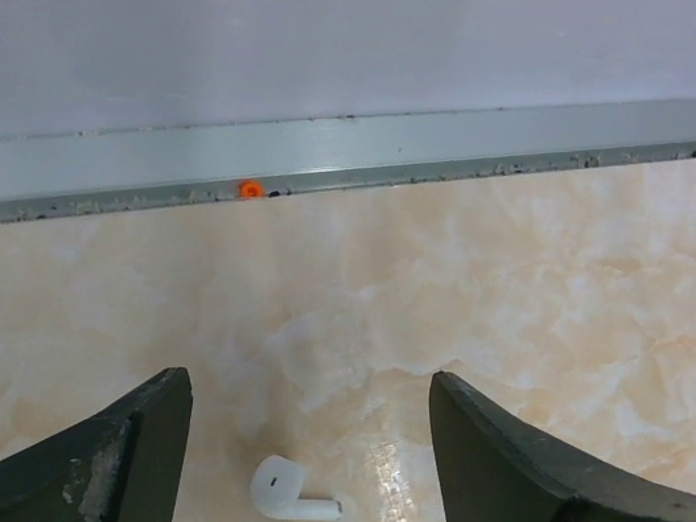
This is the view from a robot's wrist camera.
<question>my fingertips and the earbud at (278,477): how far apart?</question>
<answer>It's 49mm.</answer>
